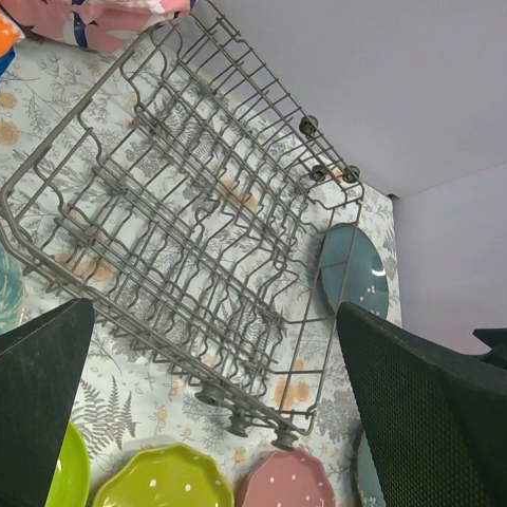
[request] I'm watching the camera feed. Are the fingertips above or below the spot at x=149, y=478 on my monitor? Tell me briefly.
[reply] In the image, the fingertips are above the spot at x=149, y=478.
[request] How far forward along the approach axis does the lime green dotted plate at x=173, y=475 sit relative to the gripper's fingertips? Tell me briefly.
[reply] 25 mm forward.
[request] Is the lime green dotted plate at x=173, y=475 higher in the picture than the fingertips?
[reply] No.
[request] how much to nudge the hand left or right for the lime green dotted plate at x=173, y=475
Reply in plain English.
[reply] Roughly 46 mm to the left for the lime green dotted plate at x=173, y=475.
